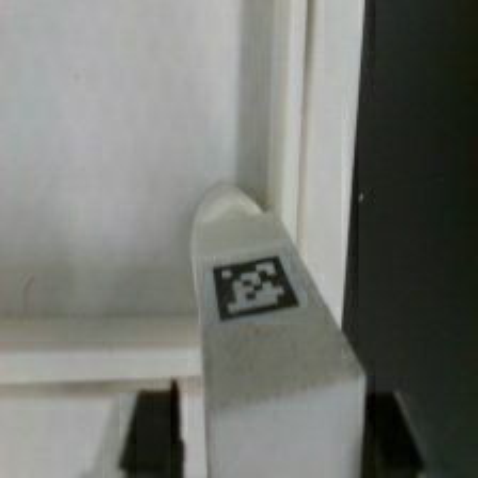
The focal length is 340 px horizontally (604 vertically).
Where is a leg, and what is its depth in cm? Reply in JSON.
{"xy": [267, 353], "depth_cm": 7.2}
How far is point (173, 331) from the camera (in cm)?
13.9
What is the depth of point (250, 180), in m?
0.158
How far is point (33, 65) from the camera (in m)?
0.137
